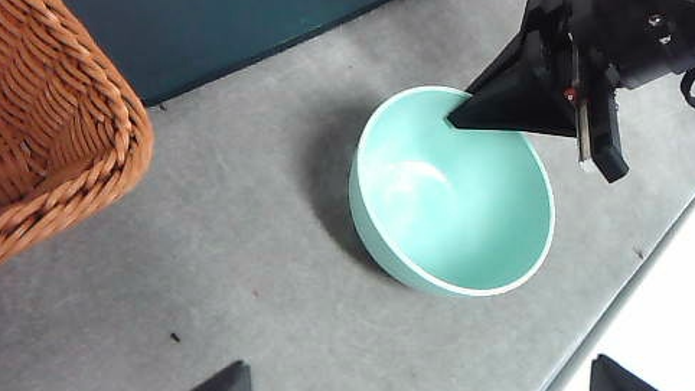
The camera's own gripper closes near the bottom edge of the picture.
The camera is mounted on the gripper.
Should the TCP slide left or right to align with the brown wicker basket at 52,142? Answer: Left.
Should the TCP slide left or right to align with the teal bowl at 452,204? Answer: Right.
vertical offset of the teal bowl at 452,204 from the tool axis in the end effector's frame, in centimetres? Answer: Down: 6.3 cm.
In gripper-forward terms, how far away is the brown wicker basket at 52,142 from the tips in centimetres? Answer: ~17.9 cm.
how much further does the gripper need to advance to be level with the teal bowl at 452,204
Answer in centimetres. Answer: ~27.8 cm.
